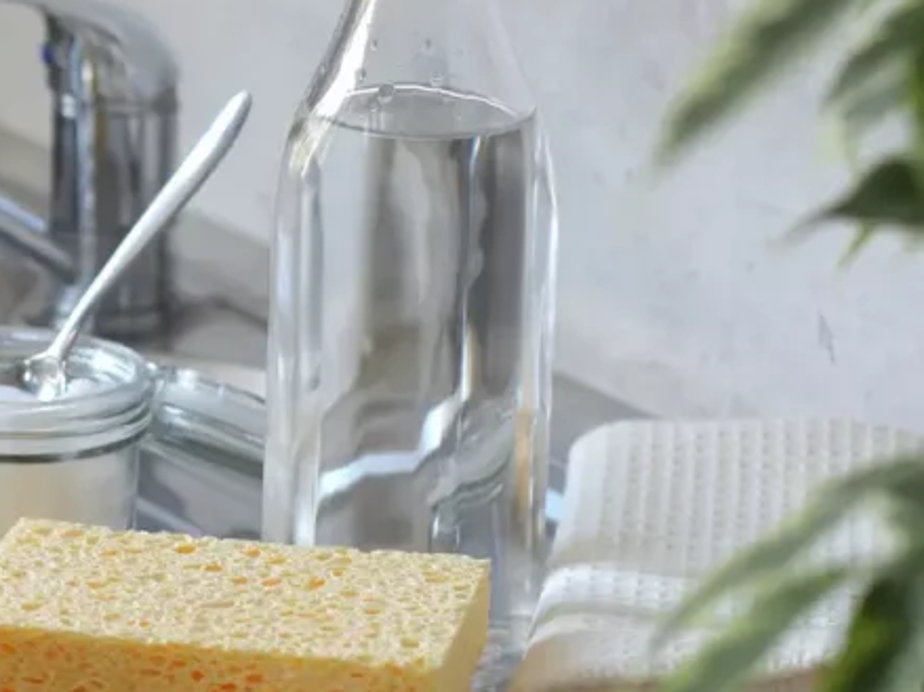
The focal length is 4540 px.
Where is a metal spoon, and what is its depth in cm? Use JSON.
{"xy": [133, 247], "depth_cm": 143.2}
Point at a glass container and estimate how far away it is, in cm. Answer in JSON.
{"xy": [415, 192], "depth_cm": 132.2}
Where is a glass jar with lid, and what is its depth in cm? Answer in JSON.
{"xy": [1, 436], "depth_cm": 134.1}
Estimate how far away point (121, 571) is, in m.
1.24
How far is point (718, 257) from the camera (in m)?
1.52
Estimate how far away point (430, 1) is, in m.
1.32
